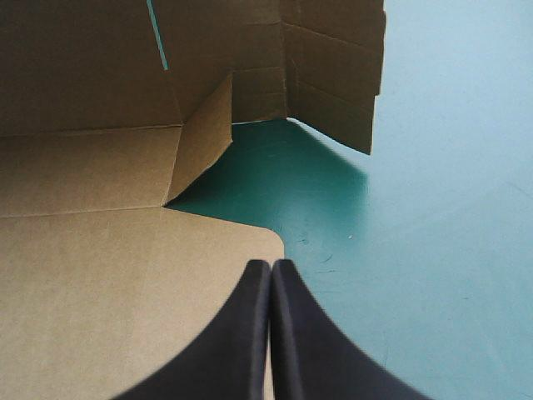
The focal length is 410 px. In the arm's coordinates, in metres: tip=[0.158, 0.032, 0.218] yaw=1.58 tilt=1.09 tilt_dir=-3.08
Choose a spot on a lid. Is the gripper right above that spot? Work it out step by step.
Lid: at (101, 284)
Going straight down, the gripper lands: below the image
Gap right in the image: about -0.127 m
Gap up in the image: about 0.076 m
Image right, in the arm's axes = (cos(yaw), sin(yaw)) = (cos(1.58), sin(1.58)) = (-0.009, 1.000)
Image up, in the arm's axes = (-sin(yaw), cos(yaw)) = (-1.000, -0.009)
Move = gap right * image right + gap up * image up = -0.127 * (-0.009, 1.000) + 0.076 * (-1.000, -0.009) = (-0.075, -0.128) m
Goal = tip + move = (0.158, 0.032) + (-0.075, -0.128) = (0.083, -0.096) m
Length of the move = sqrt((-0.075)^2 + (-0.128)^2) = 0.148 m
Lined up (within 0.02 m)? 0.148 >= 0.02, so no
